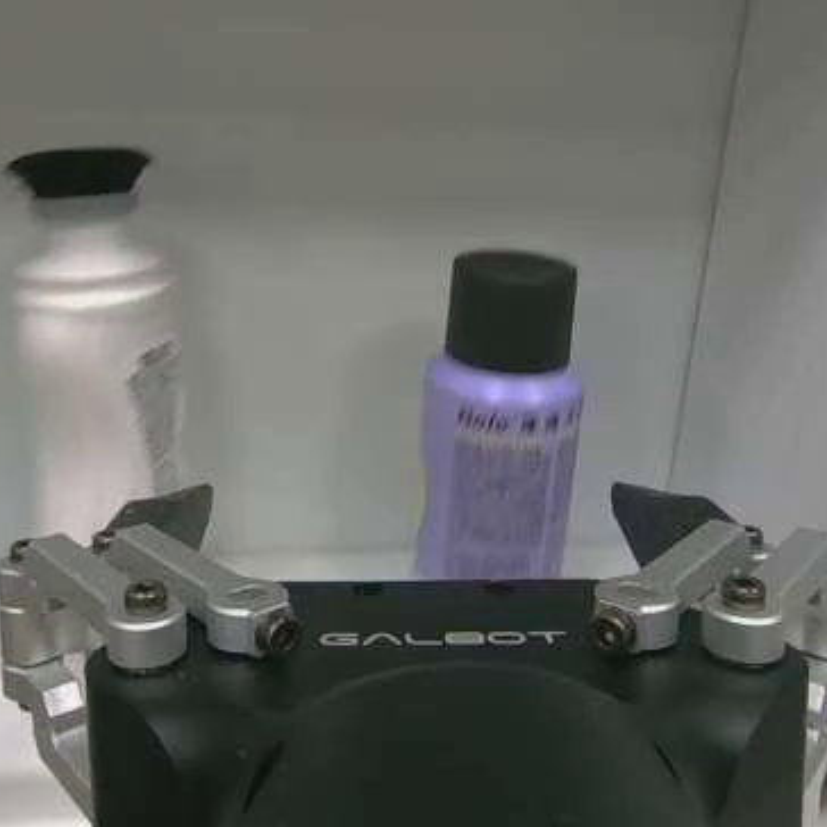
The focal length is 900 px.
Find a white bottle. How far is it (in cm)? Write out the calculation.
Pixel: (94, 298)
Endpoints: (22, 348), (176, 337)
Size in pixels = sqrt((176 - 22)^2 + (348 - 337)^2) = 154 px
True size ≈ 3.9 cm
Depth = focal length * true size / size in pixels = 900 * 3.9 / 154 = 22.8 cm
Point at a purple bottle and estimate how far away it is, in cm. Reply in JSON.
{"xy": [503, 394], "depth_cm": 22.4}
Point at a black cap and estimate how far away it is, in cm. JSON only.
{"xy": [512, 298], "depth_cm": 21.9}
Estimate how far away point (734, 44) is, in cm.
28.7
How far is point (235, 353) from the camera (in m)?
0.297
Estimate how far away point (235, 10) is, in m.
0.265
